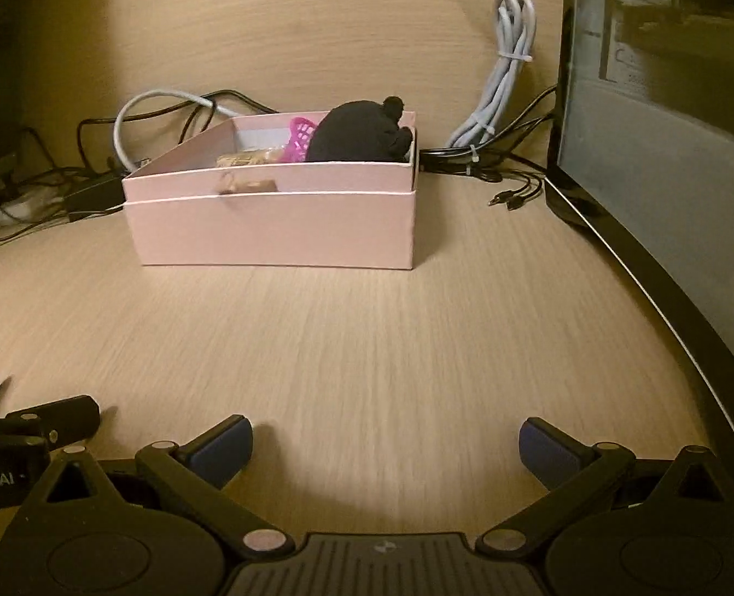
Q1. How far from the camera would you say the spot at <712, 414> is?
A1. Roughly 137 millimeters.

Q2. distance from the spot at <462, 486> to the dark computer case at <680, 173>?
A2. Roughly 183 millimeters.

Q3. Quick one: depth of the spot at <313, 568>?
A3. Roughly 48 millimeters.

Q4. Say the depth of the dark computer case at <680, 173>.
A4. Roughly 156 millimeters.

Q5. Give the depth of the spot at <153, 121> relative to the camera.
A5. Roughly 393 millimeters.

